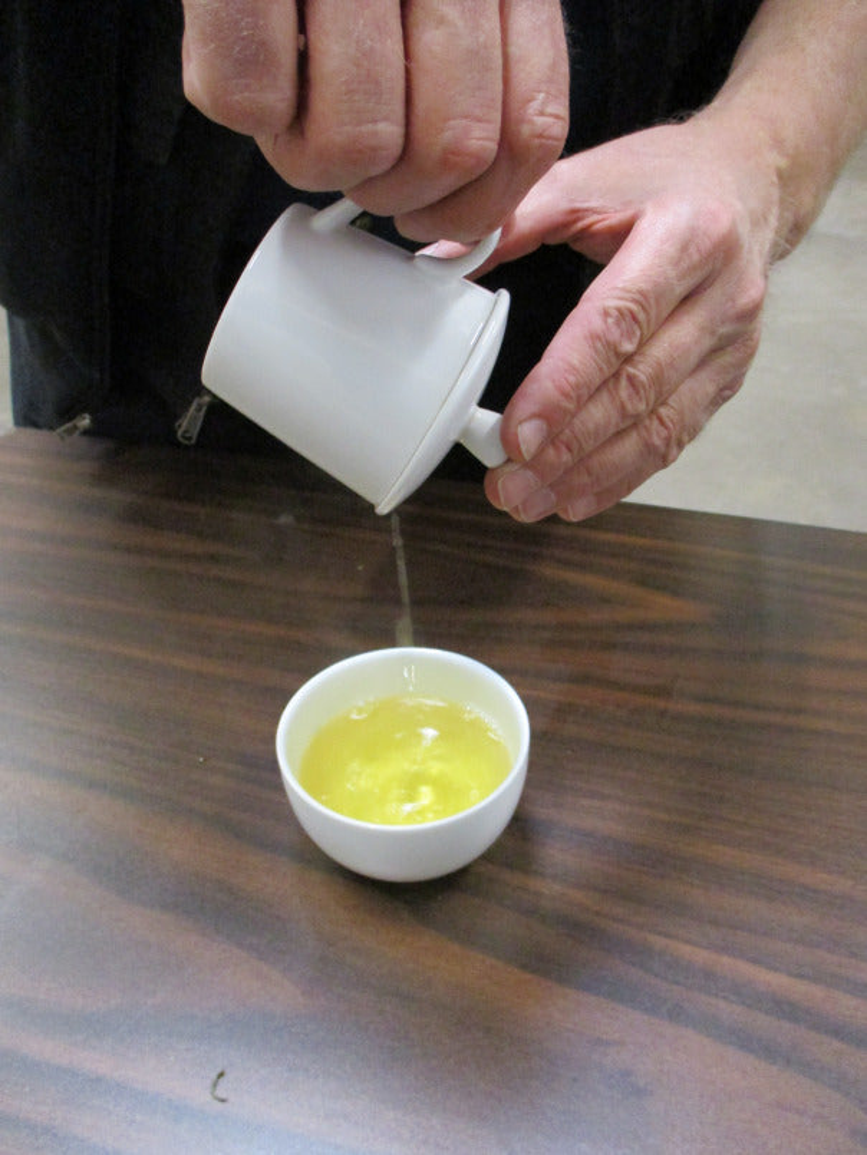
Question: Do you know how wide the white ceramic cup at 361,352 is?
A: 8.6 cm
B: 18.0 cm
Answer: A

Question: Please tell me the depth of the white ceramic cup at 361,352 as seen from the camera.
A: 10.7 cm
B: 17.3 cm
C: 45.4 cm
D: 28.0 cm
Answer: C

